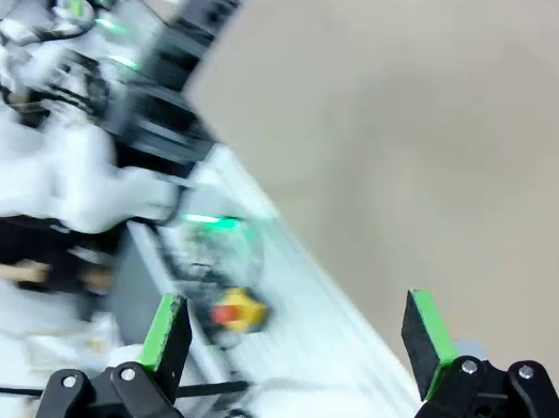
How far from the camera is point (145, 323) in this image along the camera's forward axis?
3.629ft

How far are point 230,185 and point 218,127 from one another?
0.665ft

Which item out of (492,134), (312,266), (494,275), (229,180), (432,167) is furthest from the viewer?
(229,180)

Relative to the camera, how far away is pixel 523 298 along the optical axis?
0.374 meters

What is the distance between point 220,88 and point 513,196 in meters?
0.685

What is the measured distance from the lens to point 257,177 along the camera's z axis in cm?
71.9

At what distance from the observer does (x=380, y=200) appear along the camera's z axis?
53.4cm

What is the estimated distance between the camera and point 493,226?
1.370 ft

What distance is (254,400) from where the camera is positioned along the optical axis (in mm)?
811

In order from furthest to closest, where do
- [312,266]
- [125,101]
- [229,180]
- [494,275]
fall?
1. [125,101]
2. [229,180]
3. [312,266]
4. [494,275]

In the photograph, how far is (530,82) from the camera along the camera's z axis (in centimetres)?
40.7

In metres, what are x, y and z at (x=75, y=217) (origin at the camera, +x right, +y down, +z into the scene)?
(-0.406, 0.019, 0.696)

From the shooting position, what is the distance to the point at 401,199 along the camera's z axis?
0.513 m

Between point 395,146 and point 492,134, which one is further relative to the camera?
point 395,146

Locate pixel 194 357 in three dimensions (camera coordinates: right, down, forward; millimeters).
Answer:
(-208, 365, 884)

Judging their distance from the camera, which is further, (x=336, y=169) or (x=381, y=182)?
(x=336, y=169)

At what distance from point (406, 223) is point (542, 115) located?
233mm

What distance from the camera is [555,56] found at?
0.384 m

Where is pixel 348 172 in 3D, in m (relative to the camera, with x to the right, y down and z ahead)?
(0.105, -0.055, 0.581)

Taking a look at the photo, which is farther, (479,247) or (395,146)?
(395,146)

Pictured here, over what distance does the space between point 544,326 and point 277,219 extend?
61.1 centimetres

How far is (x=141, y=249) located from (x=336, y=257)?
0.809m

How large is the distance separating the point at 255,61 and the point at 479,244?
603 mm
